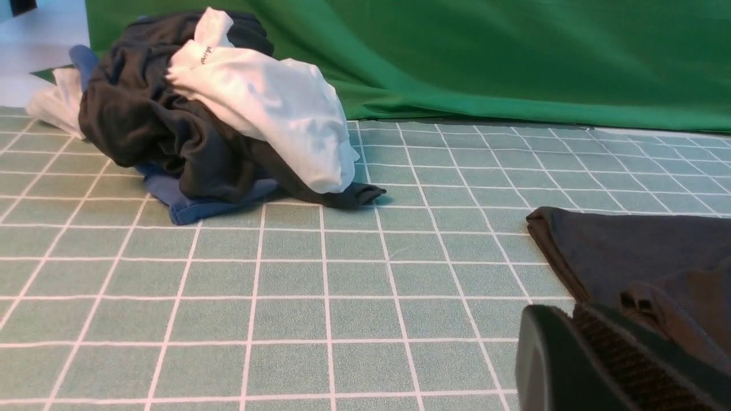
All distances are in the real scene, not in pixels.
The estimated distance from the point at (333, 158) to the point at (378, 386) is 20 centimeters.
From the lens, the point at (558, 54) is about 63 centimeters away.
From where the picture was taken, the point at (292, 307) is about 34 centimeters away.
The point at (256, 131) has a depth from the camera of 40 centimeters.
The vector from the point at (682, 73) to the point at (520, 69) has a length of 21 centimeters.
